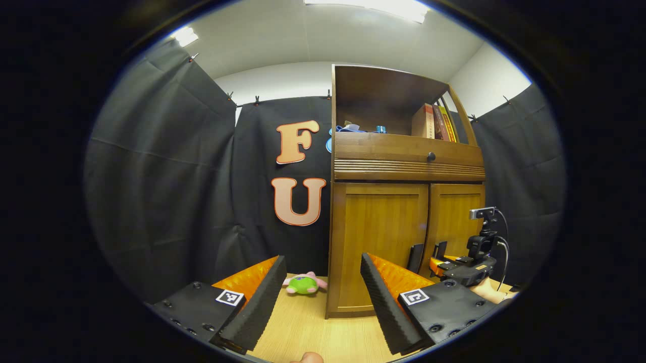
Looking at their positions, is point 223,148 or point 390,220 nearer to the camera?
point 390,220

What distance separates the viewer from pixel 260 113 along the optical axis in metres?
1.047

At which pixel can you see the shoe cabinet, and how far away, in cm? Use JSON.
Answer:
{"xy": [404, 166], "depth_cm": 39.8}

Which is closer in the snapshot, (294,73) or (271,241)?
(271,241)

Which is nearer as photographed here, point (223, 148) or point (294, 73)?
point (223, 148)

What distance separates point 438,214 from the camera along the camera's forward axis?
1.230ft

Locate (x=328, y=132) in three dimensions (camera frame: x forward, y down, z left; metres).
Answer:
(0.948, -0.357, -0.042)

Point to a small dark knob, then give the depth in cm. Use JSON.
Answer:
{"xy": [430, 157], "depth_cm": 37.5}

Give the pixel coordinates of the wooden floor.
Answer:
(308, 327)

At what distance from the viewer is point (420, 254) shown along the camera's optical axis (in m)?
0.348

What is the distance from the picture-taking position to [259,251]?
90.9 cm

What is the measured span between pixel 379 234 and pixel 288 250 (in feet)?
2.296

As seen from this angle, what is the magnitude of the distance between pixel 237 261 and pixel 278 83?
6.433ft

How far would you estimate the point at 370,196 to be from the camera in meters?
0.408

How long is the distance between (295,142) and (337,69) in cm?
55.7

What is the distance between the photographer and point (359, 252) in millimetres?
396

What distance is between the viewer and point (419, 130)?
2.061ft

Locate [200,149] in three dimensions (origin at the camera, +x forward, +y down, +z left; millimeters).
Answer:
(663, -205, 645)

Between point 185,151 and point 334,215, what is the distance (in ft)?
2.488

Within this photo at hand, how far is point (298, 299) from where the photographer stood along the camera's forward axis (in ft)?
1.845
